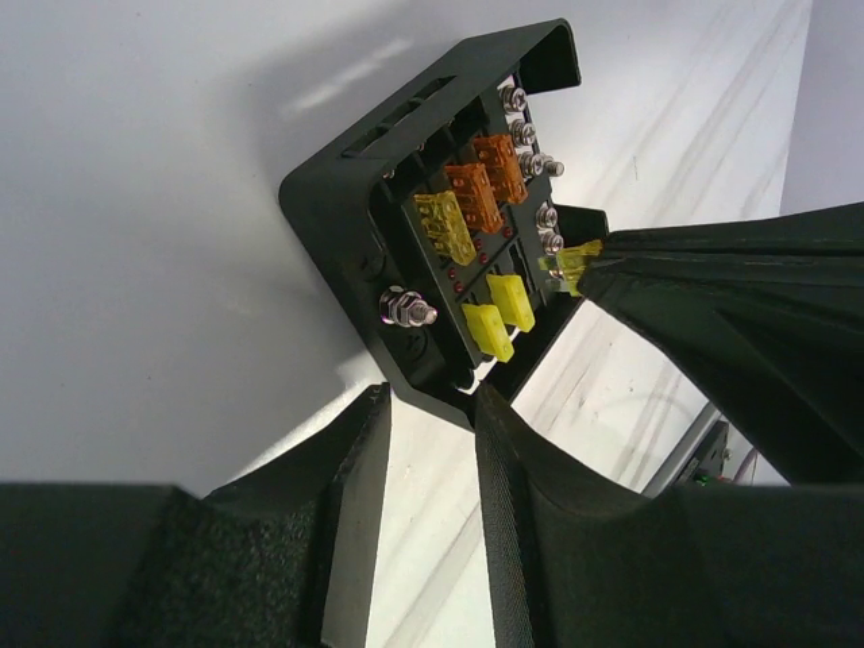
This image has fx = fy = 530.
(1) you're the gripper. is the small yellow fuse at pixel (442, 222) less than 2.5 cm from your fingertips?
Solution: No.
